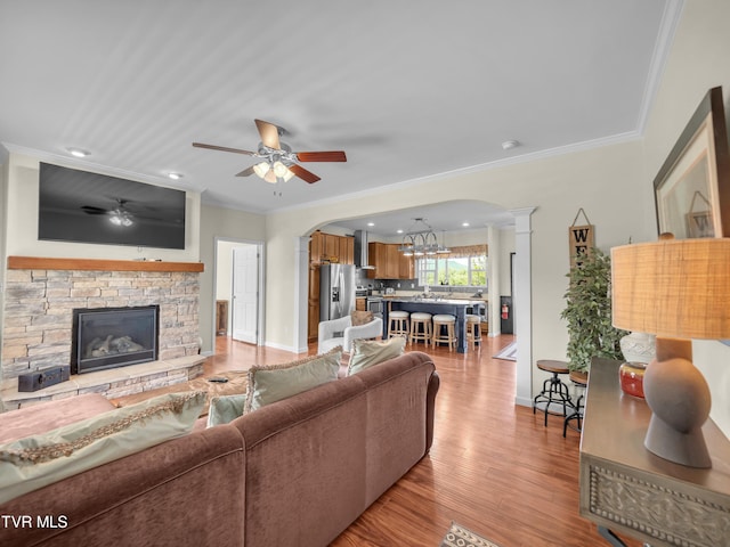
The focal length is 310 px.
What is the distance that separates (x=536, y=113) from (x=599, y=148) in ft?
3.22

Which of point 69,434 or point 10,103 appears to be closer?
point 69,434

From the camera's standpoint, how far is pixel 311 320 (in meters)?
6.71

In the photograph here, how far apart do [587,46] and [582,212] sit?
1.68 m

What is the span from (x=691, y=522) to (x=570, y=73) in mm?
2426

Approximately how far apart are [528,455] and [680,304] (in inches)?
84.6

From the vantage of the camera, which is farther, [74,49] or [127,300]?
[127,300]

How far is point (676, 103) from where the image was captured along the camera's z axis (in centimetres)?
171

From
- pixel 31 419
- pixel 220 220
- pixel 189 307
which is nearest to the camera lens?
pixel 31 419

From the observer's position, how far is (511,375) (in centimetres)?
434

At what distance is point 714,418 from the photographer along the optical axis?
1234 mm

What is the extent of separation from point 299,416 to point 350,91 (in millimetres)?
2162

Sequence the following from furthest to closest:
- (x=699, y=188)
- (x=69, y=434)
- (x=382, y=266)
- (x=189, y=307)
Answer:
(x=382, y=266), (x=189, y=307), (x=699, y=188), (x=69, y=434)

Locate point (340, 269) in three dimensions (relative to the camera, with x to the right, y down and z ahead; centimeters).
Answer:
(-54, -9, 693)

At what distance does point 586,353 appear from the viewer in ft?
8.79

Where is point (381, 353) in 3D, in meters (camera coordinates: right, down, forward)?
(0.12, 0.57, 2.20)

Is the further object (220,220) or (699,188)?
(220,220)

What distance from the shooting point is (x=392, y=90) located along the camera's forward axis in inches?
89.4

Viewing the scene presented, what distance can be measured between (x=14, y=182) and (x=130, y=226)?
3.50ft

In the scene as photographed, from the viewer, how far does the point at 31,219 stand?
3.42 m

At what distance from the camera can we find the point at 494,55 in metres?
1.93

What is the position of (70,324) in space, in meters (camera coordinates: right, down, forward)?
(-3.39, 0.58, 3.60)

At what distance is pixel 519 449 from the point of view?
8.23ft
